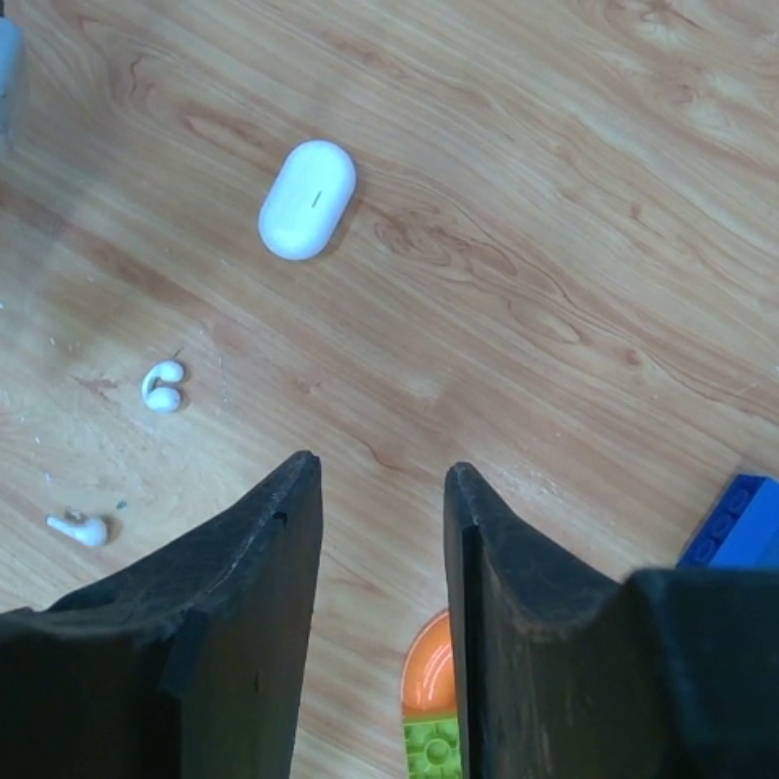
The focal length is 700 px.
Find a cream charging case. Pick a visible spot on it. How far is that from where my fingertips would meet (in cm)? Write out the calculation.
Where the fingertips would meet: pixel (380, 470), depth ≈ 14.9 cm
Cream charging case: pixel (317, 177), depth ≈ 36.8 cm
Forward = object depth − fingertip depth = 36.8 − 14.9 = 21.9 cm
Right of the fingertips ≈ -4.2 cm
Down from the fingertips ≈ -12.8 cm
Straight-line distance = √(forward² + right² + down²) = √(21.9² + (-4.2)² + (-12.8)²) = 25.7 cm
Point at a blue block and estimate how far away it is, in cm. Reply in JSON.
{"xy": [761, 531], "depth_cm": 34.9}
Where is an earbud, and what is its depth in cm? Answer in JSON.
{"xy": [159, 396], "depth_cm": 37.1}
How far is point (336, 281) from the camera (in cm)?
38.8
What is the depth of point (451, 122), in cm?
39.6
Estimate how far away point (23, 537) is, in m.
0.375
